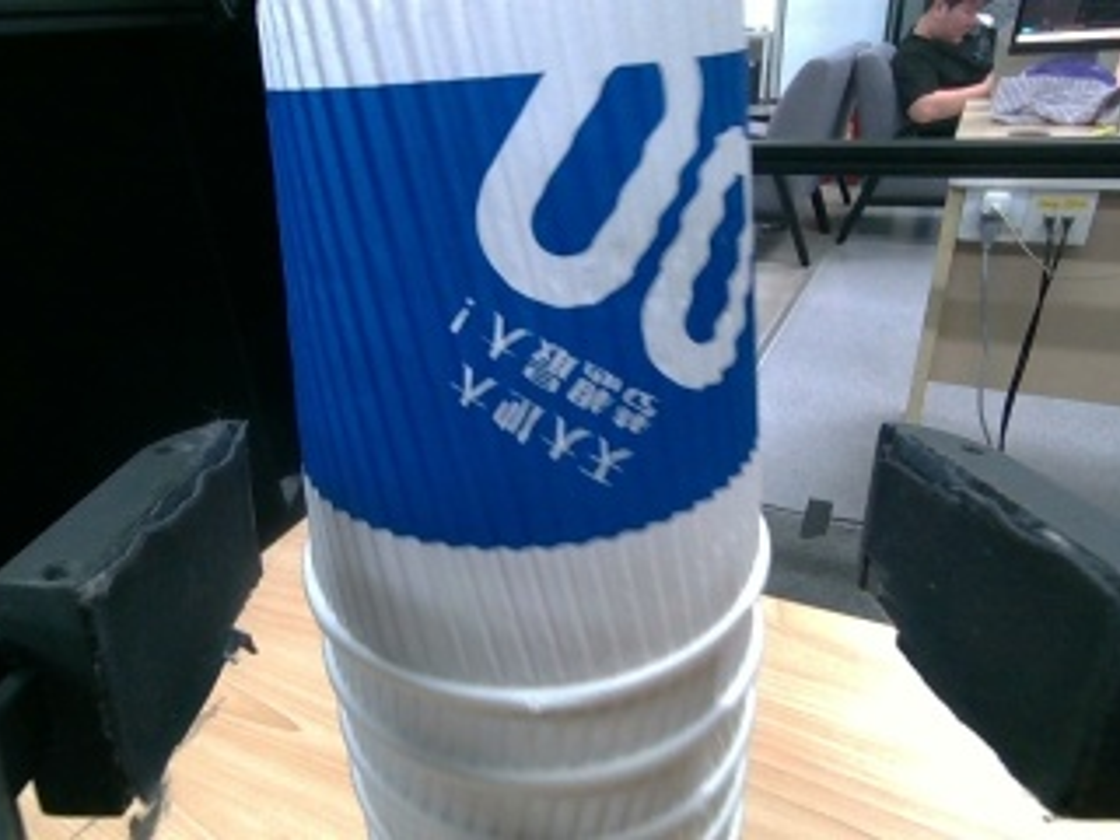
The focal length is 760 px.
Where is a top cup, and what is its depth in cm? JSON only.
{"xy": [516, 299], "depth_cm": 7.0}
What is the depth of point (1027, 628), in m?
0.068
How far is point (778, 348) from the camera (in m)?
2.335
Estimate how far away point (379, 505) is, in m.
0.081
